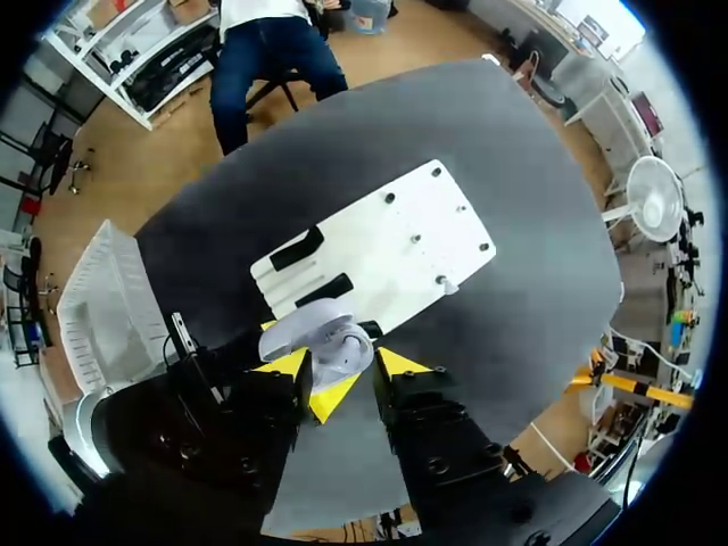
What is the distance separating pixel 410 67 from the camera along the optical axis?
44.43 inches

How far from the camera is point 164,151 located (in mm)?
1093

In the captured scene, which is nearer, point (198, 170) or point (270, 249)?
point (270, 249)

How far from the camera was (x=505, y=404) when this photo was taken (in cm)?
28.3

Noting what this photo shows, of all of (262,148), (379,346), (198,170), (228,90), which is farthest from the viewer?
(198,170)

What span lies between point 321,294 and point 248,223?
5.57 inches

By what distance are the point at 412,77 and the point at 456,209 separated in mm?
265

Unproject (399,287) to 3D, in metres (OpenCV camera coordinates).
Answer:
(0.060, 0.027, 0.289)

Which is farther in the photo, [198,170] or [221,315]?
[198,170]

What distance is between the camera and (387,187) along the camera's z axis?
0.300 m

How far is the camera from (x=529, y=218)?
0.307m

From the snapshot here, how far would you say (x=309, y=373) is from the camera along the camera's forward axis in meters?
0.104

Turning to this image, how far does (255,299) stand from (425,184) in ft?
0.891

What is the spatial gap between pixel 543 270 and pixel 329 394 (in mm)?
377

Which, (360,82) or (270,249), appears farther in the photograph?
(360,82)

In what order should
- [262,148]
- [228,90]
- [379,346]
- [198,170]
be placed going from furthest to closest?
[198,170] > [228,90] > [262,148] > [379,346]

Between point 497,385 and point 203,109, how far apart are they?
1.894 metres

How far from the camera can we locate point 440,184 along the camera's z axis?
0.989 feet

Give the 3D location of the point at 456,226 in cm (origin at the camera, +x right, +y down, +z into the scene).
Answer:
(14.1, -5.1, 29.7)

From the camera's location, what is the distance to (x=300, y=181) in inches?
12.05

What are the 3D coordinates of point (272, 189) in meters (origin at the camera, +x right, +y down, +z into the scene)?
(-0.106, -0.103, 0.305)

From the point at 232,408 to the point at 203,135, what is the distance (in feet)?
5.176

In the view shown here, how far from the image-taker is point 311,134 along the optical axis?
1.025 ft
